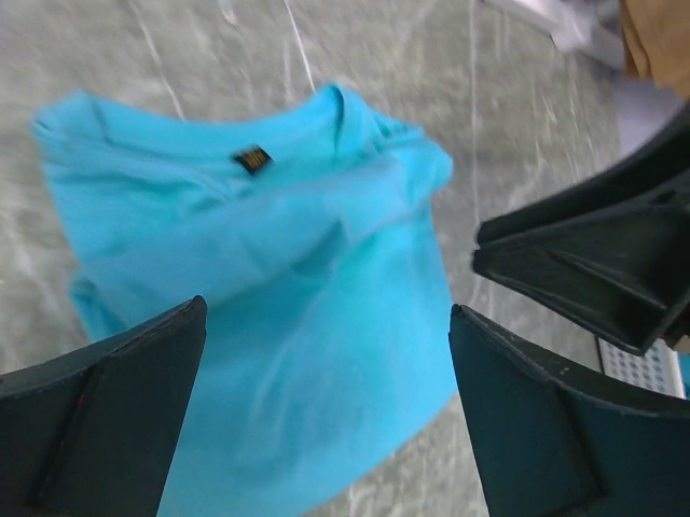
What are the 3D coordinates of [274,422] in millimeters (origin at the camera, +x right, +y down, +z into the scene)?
(-36, 85, 222)

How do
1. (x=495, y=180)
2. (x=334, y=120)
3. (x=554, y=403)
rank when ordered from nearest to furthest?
(x=554, y=403), (x=334, y=120), (x=495, y=180)

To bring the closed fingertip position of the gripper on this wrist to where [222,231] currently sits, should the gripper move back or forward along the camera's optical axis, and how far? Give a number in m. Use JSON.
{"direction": "forward", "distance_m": 0.042}

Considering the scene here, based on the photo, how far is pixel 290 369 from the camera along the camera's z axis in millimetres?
234

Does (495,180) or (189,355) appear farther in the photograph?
(495,180)

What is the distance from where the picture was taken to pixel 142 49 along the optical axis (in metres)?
0.22

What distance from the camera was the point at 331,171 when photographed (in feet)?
0.93

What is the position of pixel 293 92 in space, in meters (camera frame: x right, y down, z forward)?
(-0.033, -0.112, 0.278)

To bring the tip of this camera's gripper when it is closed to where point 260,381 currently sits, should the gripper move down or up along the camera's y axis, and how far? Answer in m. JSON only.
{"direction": "down", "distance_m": 0.045}

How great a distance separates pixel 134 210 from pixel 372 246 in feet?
0.47

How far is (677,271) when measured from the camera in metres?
0.17

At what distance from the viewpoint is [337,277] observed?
26.0 cm

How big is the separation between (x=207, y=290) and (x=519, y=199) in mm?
358

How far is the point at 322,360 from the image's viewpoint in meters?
0.25

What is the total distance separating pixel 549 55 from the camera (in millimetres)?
501

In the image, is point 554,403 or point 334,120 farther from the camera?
point 334,120

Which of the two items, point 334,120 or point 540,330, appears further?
point 540,330

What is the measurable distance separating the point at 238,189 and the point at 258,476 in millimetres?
151

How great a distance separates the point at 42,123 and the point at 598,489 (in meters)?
0.22

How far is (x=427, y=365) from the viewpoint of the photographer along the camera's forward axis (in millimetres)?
295

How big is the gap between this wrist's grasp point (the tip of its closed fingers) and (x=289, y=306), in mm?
89

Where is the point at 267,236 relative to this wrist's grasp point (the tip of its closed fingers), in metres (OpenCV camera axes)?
(-0.030, -0.029, 0.050)

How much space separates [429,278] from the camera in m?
0.31

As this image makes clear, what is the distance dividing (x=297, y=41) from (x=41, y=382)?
26.8 cm

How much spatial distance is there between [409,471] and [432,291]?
137 millimetres

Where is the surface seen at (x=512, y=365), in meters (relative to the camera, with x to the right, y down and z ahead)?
(0.038, 0.023, 0.094)

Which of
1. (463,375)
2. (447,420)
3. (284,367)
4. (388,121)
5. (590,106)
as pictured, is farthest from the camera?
(590,106)
